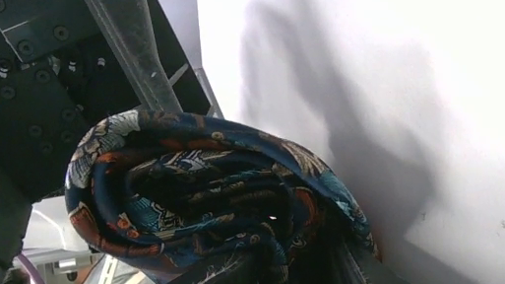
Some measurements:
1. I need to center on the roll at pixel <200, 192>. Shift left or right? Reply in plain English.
To reach the roll at pixel <200, 192>, the hand has to go left.
